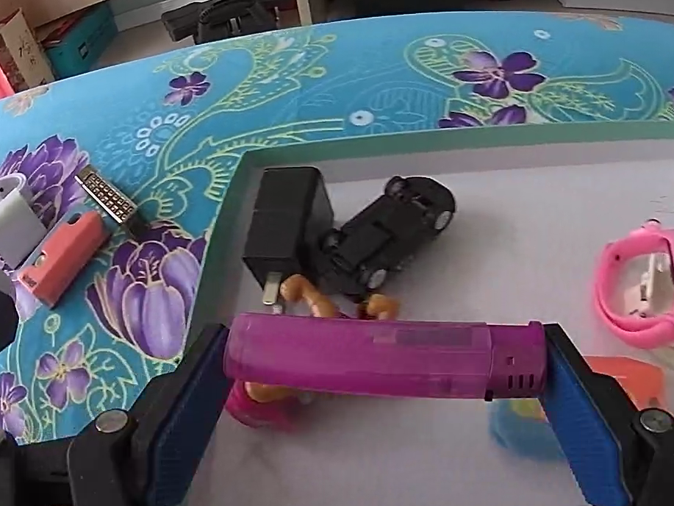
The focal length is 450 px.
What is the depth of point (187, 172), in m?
0.285
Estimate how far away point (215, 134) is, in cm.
30.3
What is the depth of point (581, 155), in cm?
24.8
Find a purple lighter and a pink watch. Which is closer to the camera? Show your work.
Purple lighter: at (350, 357), depth ≈ 10.2 cm
Pink watch: at (668, 327), depth ≈ 14.2 cm
Comparison: 10.2 < 14.2
Closer: purple lighter
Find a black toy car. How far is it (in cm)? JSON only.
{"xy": [374, 244], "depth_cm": 20.1}
